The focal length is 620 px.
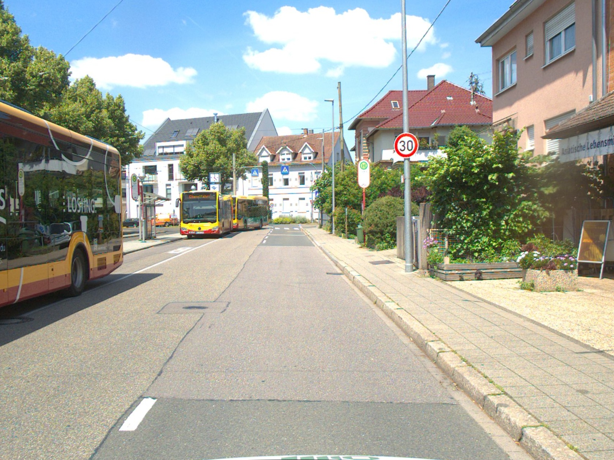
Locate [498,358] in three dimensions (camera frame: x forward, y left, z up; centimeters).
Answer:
(656, -201, -129)

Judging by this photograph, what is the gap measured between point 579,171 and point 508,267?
3.04 meters

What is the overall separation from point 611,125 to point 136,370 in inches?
414

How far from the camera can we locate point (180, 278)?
53.2 feet

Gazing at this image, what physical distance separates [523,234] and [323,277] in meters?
5.16

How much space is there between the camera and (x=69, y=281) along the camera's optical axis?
38.3ft

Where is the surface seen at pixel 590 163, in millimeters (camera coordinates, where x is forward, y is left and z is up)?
(15505, -7047, 1580)

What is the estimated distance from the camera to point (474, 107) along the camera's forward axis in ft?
160

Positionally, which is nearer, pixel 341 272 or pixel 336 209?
pixel 341 272

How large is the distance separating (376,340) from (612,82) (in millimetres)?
10165

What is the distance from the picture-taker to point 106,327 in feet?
29.0

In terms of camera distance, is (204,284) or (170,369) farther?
(204,284)

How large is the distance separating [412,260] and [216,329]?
33.0 feet

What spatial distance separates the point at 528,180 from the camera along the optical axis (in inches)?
557

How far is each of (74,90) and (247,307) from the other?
4346 centimetres

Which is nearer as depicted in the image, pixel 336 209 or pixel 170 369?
pixel 170 369

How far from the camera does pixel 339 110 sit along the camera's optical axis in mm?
43530

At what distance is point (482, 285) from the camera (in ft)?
41.4

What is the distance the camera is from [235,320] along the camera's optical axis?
9.47m

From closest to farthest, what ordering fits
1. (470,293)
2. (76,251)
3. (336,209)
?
(470,293) → (76,251) → (336,209)

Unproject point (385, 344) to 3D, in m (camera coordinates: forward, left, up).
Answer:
(7.86, -1.00, -1.38)

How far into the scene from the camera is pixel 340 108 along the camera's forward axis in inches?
1721

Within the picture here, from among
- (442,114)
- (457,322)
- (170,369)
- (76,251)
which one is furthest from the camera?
(442,114)
